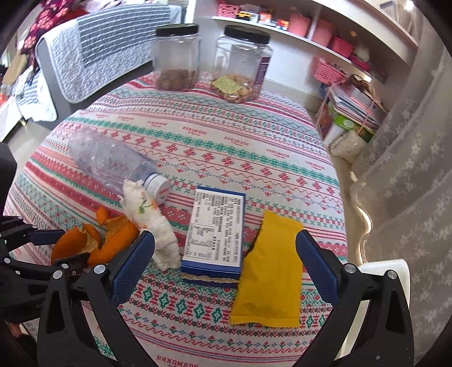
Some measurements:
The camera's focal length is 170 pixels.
If you sort the crumpled white tissue and the yellow wrapper by negative x ascending, which is at index 0, the yellow wrapper or the crumpled white tissue? Answer in JSON. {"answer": "the yellow wrapper"}
When the crumpled white tissue is dragged toward the photo's centre, which side of it trails, right or left? Answer in JSON. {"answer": "left"}
